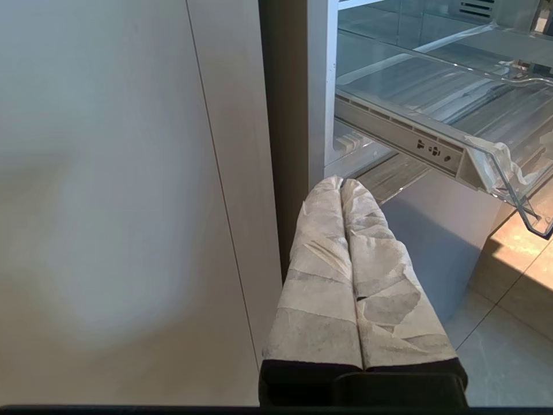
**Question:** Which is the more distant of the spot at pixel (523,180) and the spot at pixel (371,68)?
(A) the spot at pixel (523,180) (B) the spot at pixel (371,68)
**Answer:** (B) the spot at pixel (371,68)

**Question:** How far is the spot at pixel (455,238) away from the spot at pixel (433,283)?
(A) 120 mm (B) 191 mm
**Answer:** (A) 120 mm

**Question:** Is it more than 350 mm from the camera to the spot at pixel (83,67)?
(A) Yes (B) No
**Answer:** (B) No

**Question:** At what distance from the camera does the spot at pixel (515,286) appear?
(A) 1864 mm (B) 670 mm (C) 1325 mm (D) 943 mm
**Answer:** (C) 1325 mm

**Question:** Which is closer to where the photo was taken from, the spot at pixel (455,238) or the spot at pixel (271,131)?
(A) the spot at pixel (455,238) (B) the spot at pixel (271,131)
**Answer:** (B) the spot at pixel (271,131)

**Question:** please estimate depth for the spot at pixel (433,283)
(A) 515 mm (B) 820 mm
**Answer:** (B) 820 mm

